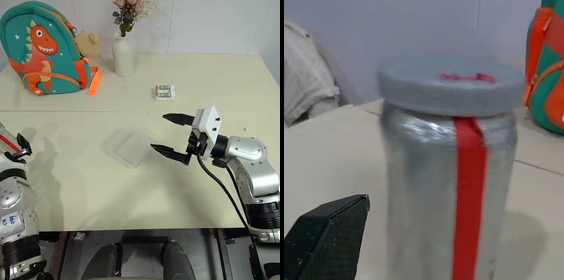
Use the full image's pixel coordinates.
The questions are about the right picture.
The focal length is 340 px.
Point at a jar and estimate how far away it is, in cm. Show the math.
Location: (450, 205)
Edge pixels: (388, 194), (507, 194)
Span in the image = 507 - 388 = 119 px
Physical span ≈ 4.4 cm
Depth = focal length · physical span / span in the image = 340 · 4.4 / 119 = 12.6 cm
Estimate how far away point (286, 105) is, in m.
0.778
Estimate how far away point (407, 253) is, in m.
0.132
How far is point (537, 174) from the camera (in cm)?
28.9
